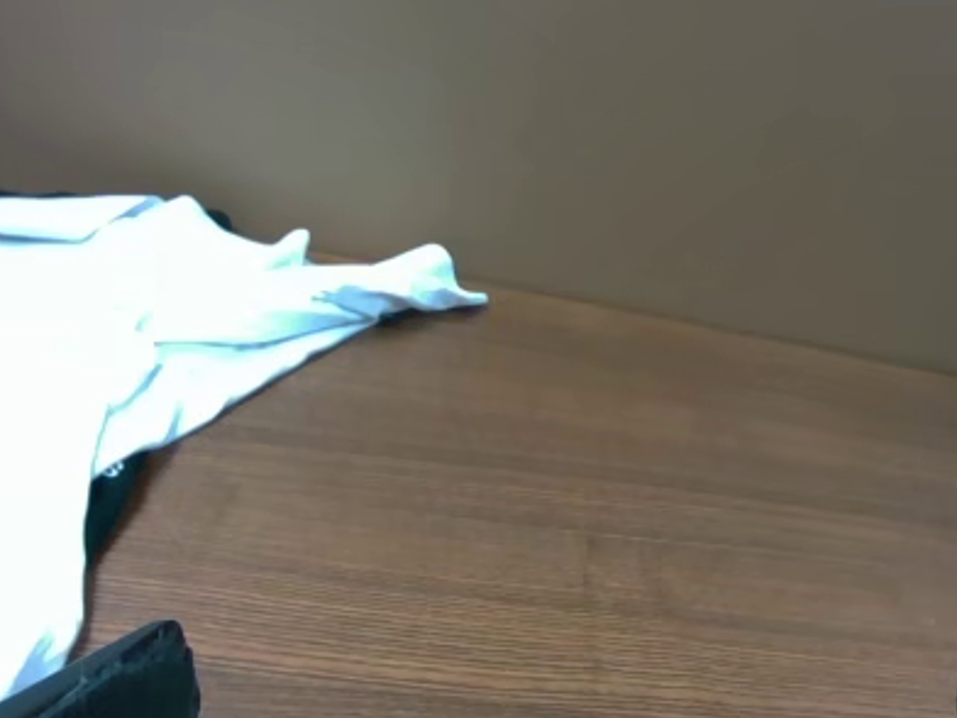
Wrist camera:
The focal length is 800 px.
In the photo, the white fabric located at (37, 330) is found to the left of the gripper.
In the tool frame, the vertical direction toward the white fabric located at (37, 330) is down.
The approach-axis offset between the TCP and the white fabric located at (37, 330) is 29.1 centimetres.
